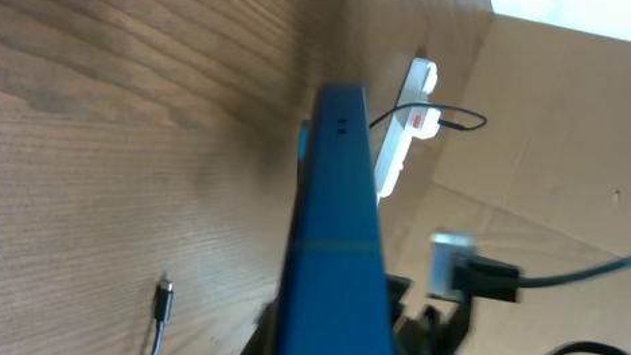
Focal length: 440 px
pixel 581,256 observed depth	89 centimeters.
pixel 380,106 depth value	57 centimeters.
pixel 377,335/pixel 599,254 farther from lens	Pixel 599,254.
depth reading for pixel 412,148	79 centimeters.
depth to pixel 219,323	42 centimeters.
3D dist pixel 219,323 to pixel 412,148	49 centimeters.
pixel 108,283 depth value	28 centimeters.
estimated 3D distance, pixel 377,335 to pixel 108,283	25 centimeters.
